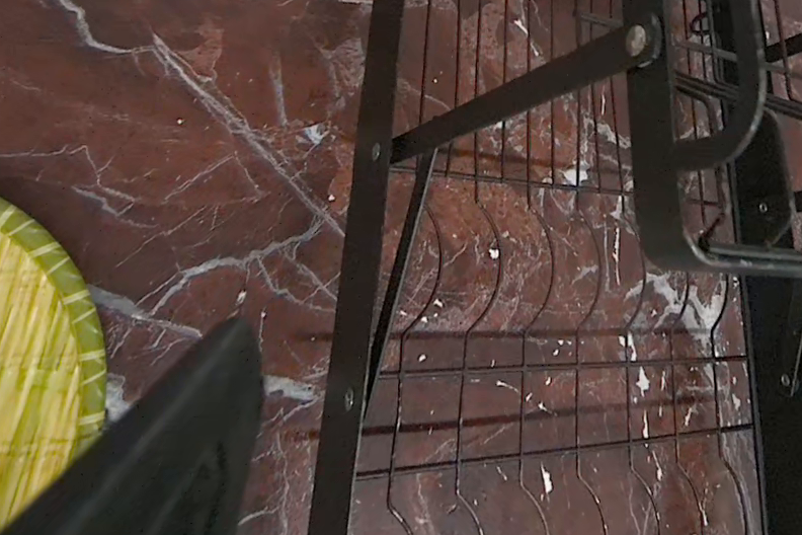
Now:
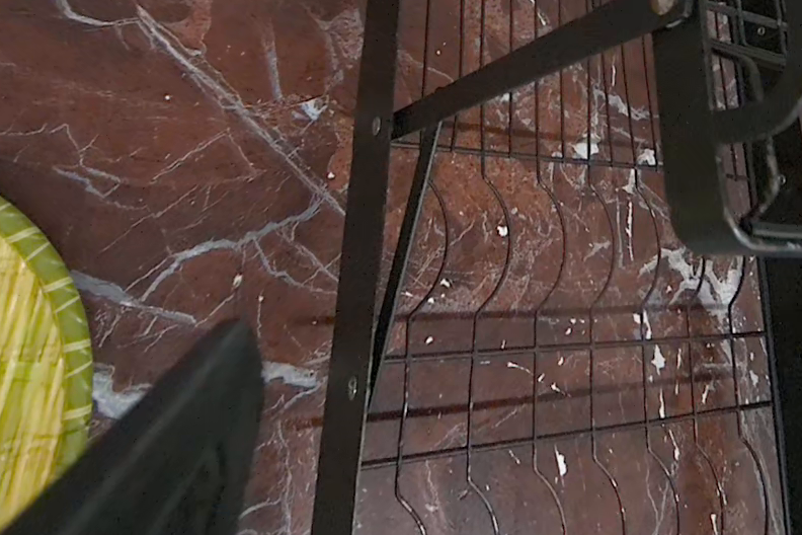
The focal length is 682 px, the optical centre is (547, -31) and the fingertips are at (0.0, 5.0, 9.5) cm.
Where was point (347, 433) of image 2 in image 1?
[342, 446]
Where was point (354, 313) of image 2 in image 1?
[352, 330]
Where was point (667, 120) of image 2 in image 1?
[638, 148]
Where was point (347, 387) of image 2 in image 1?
[344, 399]
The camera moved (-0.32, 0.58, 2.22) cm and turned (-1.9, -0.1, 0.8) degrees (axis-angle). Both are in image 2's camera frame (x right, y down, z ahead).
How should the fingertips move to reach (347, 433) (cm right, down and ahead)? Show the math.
Same point in image 1: (342, 446)
Lens distortion: small, but non-square pixels can throw off triangulation
Estimated depth ≈ 25.3 cm
Right of the camera ≈ -7.4 cm
Down from the camera ≈ 16.2 cm
From the fingertips = (right, down, depth) − fingertips = (-7.4, 16.2, 25.3) − (0.0, 5.0, 9.5) = (-7.4, 11.2, 15.8) cm
Between the fingers? no
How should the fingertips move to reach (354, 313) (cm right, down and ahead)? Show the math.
Same point in image 1: (352, 330)
Lens distortion: small, but non-square pixels can throw off triangulation
Estimated depth ≈ 27.4 cm
Right of the camera ≈ -7.7 cm
Down from the camera ≈ 13.0 cm
From the fingertips = (right, down, depth) − fingertips = (-7.7, 13.0, 27.4) − (0.0, 5.0, 9.5) = (-7.7, 8.0, 17.9) cm
Between the fingers? no
